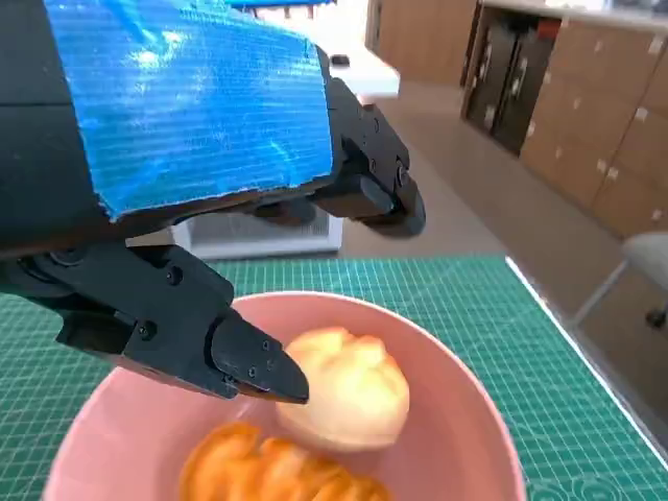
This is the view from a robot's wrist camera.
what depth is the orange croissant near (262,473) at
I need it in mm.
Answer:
198mm
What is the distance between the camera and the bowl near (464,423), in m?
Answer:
0.210m
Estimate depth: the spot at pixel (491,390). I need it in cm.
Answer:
31.7cm
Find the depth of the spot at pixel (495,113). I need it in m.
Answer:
2.740m
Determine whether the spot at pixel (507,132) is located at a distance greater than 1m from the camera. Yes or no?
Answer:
yes
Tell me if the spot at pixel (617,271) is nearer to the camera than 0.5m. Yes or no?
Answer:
no
